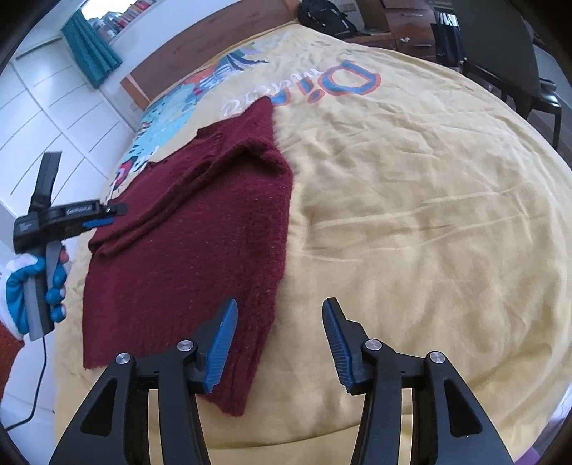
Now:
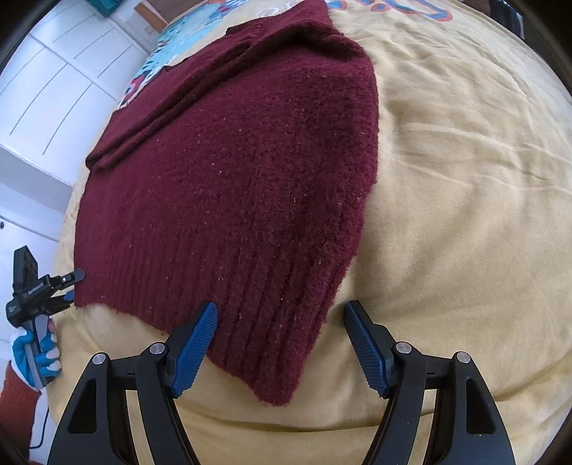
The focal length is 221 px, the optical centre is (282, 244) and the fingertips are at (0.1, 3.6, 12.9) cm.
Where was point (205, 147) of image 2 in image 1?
[185, 254]
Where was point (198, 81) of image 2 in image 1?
[177, 194]
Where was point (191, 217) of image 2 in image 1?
[180, 305]
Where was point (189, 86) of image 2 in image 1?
[170, 197]
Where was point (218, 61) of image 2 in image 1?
[190, 176]
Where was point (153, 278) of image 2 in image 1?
[157, 345]
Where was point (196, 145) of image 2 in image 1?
[179, 251]
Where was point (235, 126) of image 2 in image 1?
[204, 239]
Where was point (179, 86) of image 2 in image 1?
[163, 196]
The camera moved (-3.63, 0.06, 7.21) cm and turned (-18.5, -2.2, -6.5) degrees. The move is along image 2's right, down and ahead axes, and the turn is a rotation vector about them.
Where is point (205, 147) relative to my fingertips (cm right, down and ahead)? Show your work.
Same point in image 1: (185, 254)
Lens distortion: too large to triangulate
Depth ≈ 15.4 cm
Right of the camera ≈ -6.0 cm
Down from the camera ≈ -7.5 cm
Offset = (right, down, depth) − fingertips = (-6.0, -7.5, 15.4) − (0.1, 3.6, 12.9) = (-6.1, -11.1, 2.5) cm
Would closing now pinch that exact spot? no
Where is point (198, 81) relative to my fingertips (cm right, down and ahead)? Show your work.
Same point in image 1: (177, 194)
Lens distortion: too large to triangulate
Depth ≈ 17.4 cm
Right of the camera ≈ -8.8 cm
Down from the camera ≈ -17.1 cm
Offset = (right, down, depth) − fingertips = (-8.8, -17.1, 17.4) − (0.1, 3.6, 12.9) = (-8.9, -20.7, 4.5) cm
Would closing now pinch that exact spot? no
